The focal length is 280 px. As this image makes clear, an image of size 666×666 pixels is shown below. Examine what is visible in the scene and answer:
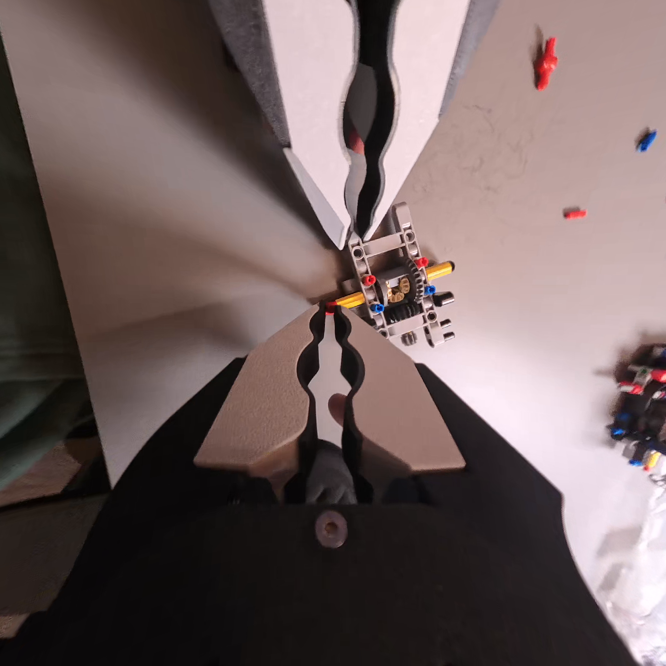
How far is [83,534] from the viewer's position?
21.9cm

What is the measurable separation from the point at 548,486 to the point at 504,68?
331 mm

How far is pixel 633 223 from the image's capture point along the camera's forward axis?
0.22 meters

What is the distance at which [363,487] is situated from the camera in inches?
7.68

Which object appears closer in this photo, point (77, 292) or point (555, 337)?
point (77, 292)

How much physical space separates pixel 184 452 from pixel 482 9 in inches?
6.09

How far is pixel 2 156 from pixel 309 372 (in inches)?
6.94

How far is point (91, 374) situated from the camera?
146 mm

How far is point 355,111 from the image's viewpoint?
0.450ft

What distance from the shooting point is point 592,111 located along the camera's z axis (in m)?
0.19

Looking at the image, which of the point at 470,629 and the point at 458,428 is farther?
the point at 458,428

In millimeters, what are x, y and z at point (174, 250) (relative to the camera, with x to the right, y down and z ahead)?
(-82, -42, 144)

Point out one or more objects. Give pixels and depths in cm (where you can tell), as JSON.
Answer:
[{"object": "larger dark sub-assembly", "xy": [639, 400], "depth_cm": 25.6}, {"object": "yellow axle", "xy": [349, 299]}, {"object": "blue pin", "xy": [646, 140], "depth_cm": 20.3}]

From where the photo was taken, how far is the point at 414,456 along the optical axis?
6.6 centimetres

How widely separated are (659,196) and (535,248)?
4.87 inches

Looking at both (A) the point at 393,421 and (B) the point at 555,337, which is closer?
(A) the point at 393,421

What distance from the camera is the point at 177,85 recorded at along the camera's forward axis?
130 mm

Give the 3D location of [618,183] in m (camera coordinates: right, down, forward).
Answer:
(0.214, -0.112, 0.209)
